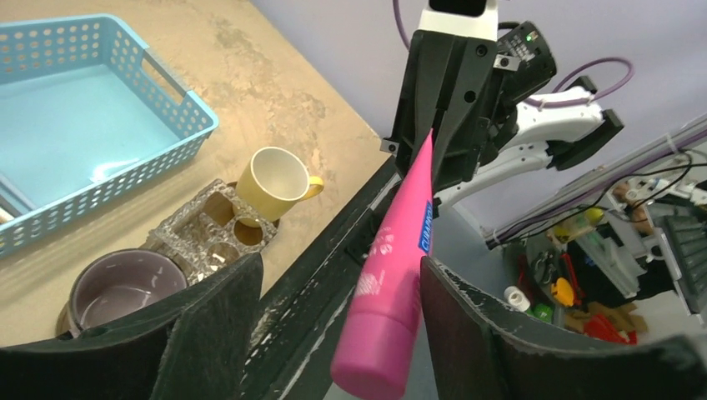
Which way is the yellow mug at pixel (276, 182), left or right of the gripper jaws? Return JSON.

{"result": "left"}

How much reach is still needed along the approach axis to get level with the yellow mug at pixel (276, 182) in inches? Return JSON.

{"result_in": 10.4}

